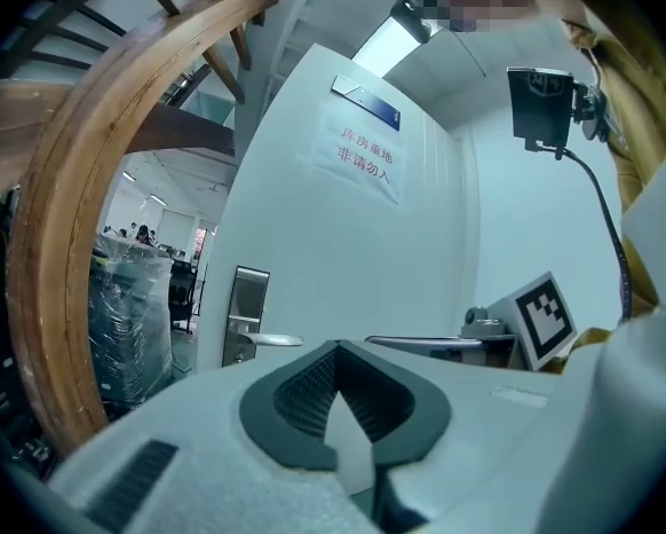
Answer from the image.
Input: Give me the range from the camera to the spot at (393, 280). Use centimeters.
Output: 49.1 cm
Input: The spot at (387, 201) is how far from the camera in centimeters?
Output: 47.7 cm
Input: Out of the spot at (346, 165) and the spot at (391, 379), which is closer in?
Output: the spot at (391, 379)
